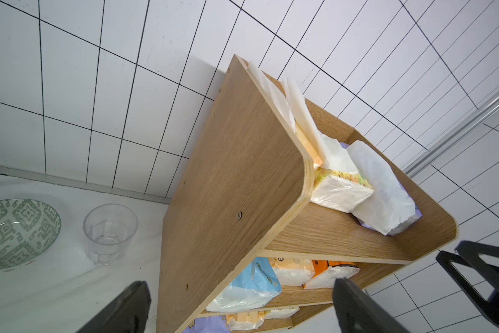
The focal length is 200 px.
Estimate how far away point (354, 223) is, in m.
0.289
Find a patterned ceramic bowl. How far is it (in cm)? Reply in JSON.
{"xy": [9, 230], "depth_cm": 33.2}
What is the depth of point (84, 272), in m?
0.357
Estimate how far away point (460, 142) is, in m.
0.658
